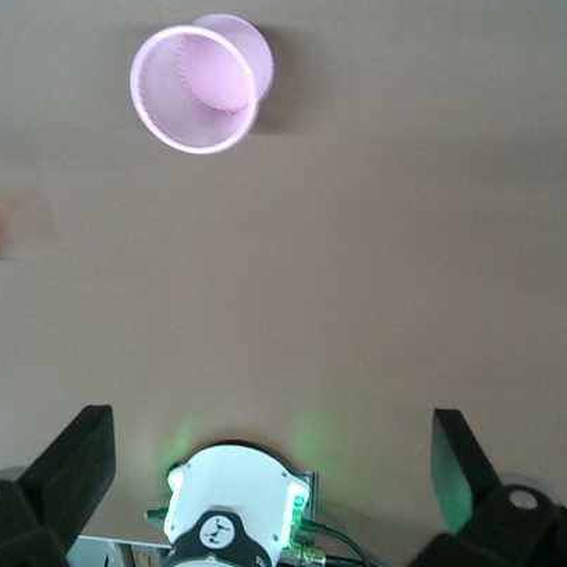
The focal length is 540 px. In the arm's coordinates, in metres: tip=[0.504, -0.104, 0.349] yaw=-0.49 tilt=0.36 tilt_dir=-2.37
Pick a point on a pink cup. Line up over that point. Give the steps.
Pink cup: at (199, 75)
Spot straight below the gripper: (340, 141)
Error right in the picture: about -0.121 m
Error up in the picture: about 0.059 m
Picture right, in the arm's axes = (cos(yaw), sin(yaw)) = (cos(-0.49), sin(-0.49)) = (0.882, -0.471)
Picture up, in the arm's axes = (-sin(yaw), cos(yaw)) = (0.471, 0.882)
Move = error right * picture right + error up * picture up = -0.121 * (0.882, -0.471) + 0.059 * (0.471, 0.882) = (-0.079, 0.109) m
Target = tip + move = (0.504, -0.104) + (-0.079, 0.109) = (0.425, 0.005) m
Distance to move = sqrt((-0.079)^2 + 0.109^2) = 0.135 m
Lined up before moving (within 0.02 m)? 0.135 >= 0.02, so no
